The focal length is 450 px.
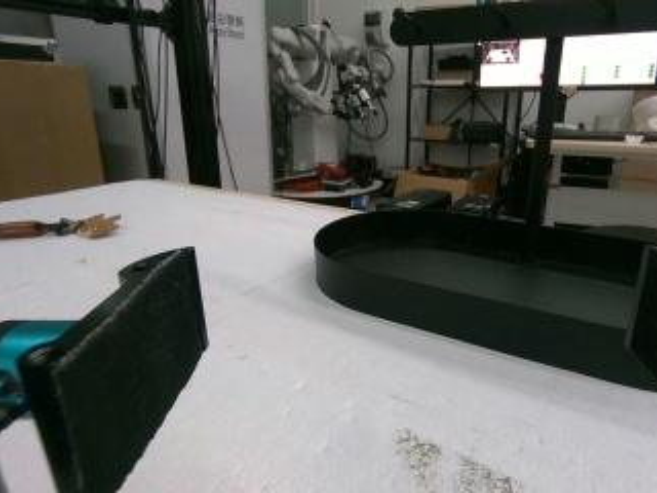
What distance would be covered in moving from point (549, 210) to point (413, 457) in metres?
1.764

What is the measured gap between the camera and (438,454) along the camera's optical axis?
0.173 m

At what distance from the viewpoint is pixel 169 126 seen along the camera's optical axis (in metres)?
1.891

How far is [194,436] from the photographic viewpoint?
0.628 feet

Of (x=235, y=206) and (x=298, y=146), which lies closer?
(x=235, y=206)

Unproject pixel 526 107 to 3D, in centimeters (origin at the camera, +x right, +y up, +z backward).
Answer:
(135.2, 94.6, -292.4)

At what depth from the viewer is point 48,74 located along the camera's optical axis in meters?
1.833

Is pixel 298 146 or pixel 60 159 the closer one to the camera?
pixel 60 159

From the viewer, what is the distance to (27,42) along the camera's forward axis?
212.4cm

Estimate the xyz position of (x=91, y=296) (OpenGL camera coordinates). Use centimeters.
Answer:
(-16.5, -3.5, -32.7)

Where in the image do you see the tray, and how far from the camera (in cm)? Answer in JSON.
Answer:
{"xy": [426, 298], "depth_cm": 25.5}

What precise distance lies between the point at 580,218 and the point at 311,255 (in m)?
1.667

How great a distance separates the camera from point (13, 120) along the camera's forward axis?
1772mm

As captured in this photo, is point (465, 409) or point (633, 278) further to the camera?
point (633, 278)

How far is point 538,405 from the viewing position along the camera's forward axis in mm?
196

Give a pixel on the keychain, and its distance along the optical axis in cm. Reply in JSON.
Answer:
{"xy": [33, 226], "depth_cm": 46.3}

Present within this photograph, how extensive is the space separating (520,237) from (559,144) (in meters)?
1.101

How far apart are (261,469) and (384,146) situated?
3.588 m

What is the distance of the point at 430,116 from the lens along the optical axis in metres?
3.382
